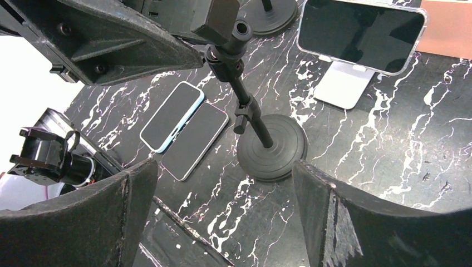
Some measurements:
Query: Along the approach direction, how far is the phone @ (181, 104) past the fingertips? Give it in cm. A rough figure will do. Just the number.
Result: 28
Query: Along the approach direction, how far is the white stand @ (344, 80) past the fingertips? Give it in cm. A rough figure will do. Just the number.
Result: 22
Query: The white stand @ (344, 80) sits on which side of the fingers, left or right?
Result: right
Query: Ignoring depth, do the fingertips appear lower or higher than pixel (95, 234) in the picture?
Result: higher
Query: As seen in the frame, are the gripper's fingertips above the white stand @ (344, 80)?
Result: no
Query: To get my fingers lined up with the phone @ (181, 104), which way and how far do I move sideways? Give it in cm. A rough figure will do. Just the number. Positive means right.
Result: -10
